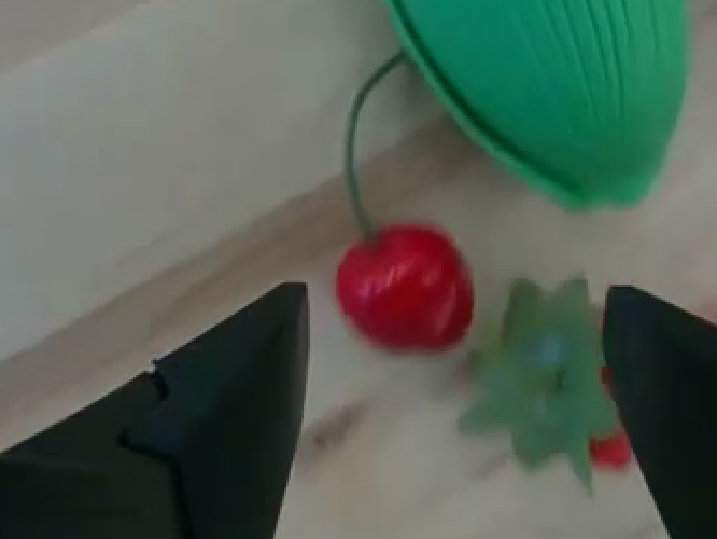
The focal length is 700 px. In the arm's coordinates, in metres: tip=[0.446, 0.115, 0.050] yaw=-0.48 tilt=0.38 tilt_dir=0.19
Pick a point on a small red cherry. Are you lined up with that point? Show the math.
Small red cherry: pixel (405, 287)
Spot straight below the gripper: (424, 288)
Offset right in the image ≈ -0.004 m
Offset up in the image ≈ 0.000 m
Image right, in the arm's axes = (cos(yaw), sin(yaw)) = (cos(-0.48), sin(-0.48)) = (0.887, -0.462)
Image up, in the arm's axes = (-sin(yaw), cos(yaw)) = (0.462, 0.887)
Move = offset right · image right + offset up · image up = -0.004 · (0.887, -0.462) + 0.000 · (0.462, 0.887) = (-0.004, 0.002) m
Goal = tip + move = (0.446, 0.115) + (-0.004, 0.002) = (0.442, 0.117) m
Length of the move = √((-0.004)² + 0.002²) = 0.004 m
Lined up (within 0.02 m)? 0.004 < 0.02, so yes
